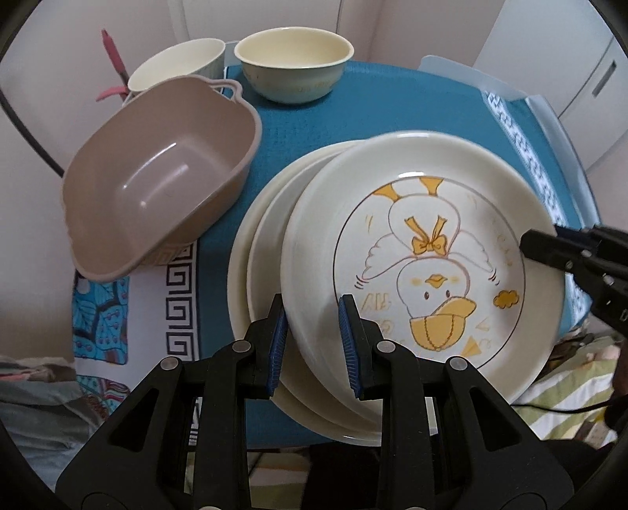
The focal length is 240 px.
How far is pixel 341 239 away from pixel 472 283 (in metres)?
0.100

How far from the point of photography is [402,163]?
6.20 inches

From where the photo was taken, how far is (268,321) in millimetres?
92

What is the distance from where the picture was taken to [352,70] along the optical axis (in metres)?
0.265

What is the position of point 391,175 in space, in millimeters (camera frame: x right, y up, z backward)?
(55, 50, -159)

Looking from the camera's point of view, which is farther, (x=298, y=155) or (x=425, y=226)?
(x=298, y=155)

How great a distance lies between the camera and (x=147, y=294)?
0.163 metres

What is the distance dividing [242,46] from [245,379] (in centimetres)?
30.5

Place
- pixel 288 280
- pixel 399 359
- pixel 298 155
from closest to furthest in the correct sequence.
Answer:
pixel 399 359, pixel 288 280, pixel 298 155

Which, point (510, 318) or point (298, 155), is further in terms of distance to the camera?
point (298, 155)

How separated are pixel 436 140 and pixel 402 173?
37 millimetres

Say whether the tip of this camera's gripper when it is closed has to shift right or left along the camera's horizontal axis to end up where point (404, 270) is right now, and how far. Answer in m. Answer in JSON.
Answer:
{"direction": "right", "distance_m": 0.059}

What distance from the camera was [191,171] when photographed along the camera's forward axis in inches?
7.95

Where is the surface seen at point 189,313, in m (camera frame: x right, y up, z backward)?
(-0.095, -0.052, -0.162)

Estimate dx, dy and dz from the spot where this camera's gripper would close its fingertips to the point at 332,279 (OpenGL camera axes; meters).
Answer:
(0.011, 0.016, -0.008)

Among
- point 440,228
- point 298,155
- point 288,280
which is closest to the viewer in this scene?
point 288,280

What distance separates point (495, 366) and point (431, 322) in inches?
2.47

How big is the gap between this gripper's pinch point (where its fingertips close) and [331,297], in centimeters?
1.2

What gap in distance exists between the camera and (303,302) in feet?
0.378

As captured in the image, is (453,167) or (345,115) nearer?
(453,167)

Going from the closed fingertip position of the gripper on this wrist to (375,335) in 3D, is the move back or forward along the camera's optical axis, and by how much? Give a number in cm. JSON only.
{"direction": "back", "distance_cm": 4.7}

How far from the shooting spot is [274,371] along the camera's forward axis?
0.071m

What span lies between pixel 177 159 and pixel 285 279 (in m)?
0.187

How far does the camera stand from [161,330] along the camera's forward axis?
155mm

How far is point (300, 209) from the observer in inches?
5.03

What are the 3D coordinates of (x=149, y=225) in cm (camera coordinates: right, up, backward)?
(-15.0, 1.9, -18.2)

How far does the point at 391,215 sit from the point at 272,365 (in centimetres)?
12.3
